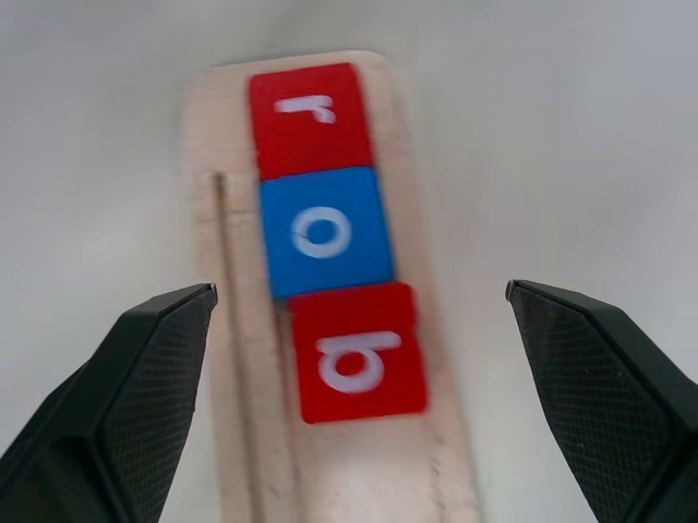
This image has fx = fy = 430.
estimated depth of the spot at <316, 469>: 10.7 centimetres
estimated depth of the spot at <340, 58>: 13.0 centimetres
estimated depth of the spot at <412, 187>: 12.5 centimetres
